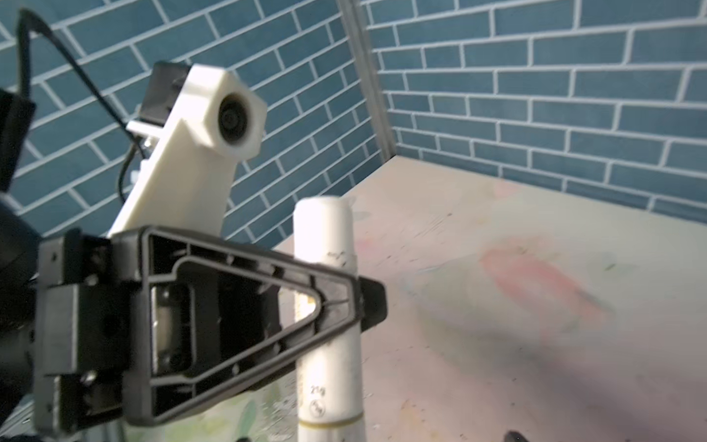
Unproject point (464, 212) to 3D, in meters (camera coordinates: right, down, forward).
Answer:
(0.198, -0.012, 0.584)

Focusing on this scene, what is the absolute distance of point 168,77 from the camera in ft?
0.540

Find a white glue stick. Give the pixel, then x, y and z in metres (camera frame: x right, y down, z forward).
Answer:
(329, 386), at (-0.008, 0.054, 0.111)

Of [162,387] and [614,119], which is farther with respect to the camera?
[614,119]

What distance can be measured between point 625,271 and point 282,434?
462mm

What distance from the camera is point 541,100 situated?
0.527 m

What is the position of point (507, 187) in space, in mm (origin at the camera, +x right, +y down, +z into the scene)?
(281, -55, 600)

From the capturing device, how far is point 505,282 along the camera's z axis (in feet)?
1.437

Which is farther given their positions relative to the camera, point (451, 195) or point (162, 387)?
point (451, 195)

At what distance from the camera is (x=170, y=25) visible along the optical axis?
580mm

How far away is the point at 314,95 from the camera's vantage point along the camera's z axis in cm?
75.0

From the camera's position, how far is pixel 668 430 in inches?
10.10

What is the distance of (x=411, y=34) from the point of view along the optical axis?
0.667 meters

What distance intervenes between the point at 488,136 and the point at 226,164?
576mm

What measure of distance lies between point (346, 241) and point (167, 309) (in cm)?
6.8

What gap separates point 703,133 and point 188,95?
54.4 cm

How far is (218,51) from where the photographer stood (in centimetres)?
62.7

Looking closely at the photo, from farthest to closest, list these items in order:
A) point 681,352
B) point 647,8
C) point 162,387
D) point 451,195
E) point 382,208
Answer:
point 382,208
point 451,195
point 647,8
point 681,352
point 162,387
